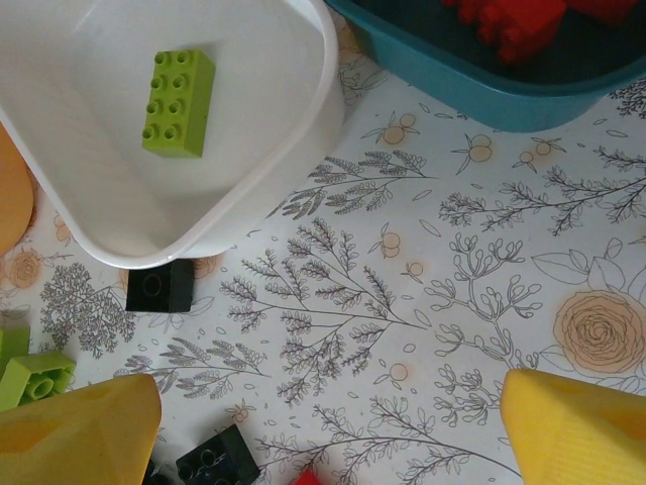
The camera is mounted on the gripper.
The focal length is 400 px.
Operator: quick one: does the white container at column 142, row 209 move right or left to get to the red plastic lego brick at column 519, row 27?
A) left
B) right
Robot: B) right
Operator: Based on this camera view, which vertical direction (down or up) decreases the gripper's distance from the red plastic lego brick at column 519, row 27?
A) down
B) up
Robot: B) up
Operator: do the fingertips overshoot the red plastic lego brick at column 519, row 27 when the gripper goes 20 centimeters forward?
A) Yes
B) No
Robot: A) Yes
